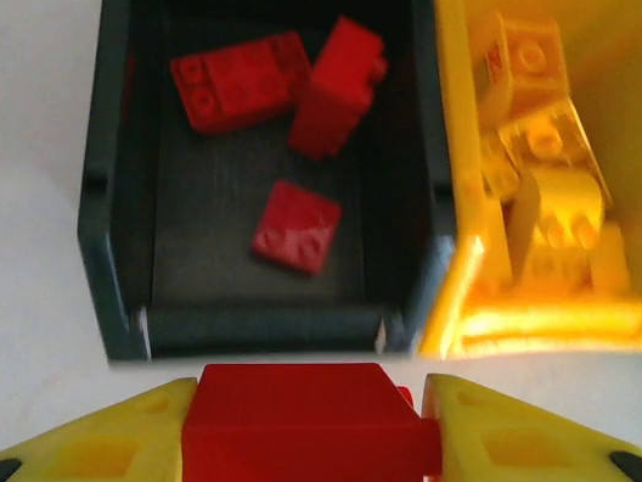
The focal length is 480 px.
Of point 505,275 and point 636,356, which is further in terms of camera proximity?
point 636,356

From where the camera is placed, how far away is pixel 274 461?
71 mm

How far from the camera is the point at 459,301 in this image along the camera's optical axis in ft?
0.592

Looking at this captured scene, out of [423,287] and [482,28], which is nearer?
[423,287]

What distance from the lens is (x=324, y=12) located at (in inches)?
9.29

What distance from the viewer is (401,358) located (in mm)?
231

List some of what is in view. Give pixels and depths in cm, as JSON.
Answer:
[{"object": "black bin", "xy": [107, 191], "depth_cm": 14.1}, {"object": "red brick", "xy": [294, 471], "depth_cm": 7.2}]

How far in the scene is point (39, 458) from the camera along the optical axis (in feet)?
0.208

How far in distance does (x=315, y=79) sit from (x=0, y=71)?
157 mm

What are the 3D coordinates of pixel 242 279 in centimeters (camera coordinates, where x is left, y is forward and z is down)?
(3.6, 22.0, 1.7)

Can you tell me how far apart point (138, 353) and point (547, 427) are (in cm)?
14.4

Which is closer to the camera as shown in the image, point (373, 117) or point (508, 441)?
point (508, 441)

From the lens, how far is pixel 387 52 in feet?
0.661

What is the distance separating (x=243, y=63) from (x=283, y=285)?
0.344 feet

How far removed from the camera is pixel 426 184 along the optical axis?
166 mm

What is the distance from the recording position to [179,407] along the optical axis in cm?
7.9

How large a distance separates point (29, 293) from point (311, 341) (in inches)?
4.89

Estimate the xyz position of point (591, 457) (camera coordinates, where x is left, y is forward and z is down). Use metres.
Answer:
(-0.035, 0.064, 0.028)
